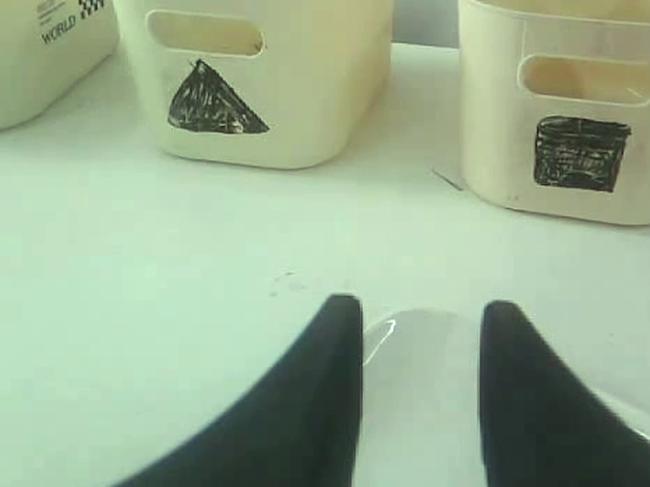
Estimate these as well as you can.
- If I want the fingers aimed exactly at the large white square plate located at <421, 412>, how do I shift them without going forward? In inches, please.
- right 0 in and down 6 in
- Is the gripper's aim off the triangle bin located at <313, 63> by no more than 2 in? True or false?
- false
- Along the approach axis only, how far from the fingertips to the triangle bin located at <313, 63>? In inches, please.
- 14 in
